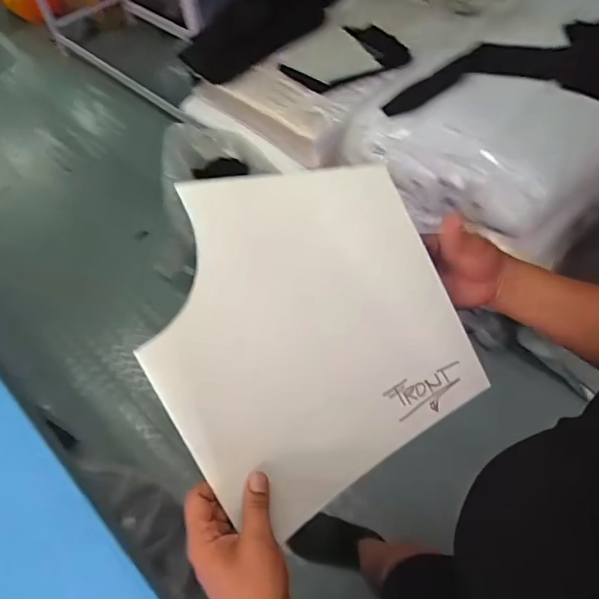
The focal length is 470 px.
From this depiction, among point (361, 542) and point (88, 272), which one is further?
point (88, 272)

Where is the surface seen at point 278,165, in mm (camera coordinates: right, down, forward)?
(-72, -457, 1612)

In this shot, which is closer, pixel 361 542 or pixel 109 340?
pixel 361 542

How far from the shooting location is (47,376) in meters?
1.573

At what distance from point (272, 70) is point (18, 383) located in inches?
50.13

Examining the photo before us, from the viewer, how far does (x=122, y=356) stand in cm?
166.3

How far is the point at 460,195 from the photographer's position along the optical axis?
113.9 centimetres

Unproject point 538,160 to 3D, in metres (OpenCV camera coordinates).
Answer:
(0.541, -0.314, 1.071)

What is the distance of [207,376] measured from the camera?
424mm

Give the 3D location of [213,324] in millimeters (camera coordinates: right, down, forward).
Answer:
(-79, 23, 432)

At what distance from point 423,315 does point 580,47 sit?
1.027 m

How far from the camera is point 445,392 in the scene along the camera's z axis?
1.589 feet

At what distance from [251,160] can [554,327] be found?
1.360 metres

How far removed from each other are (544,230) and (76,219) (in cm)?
164.1

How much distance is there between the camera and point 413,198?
127.4 centimetres

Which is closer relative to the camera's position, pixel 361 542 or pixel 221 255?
pixel 221 255

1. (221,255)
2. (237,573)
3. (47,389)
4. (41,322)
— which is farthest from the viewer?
(41,322)

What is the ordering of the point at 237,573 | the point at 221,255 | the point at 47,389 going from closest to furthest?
1. the point at 237,573
2. the point at 221,255
3. the point at 47,389

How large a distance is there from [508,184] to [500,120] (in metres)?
0.145

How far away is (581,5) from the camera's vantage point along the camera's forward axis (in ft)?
3.878

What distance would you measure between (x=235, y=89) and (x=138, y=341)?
943 millimetres

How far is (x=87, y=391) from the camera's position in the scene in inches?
61.58

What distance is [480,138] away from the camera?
3.580ft
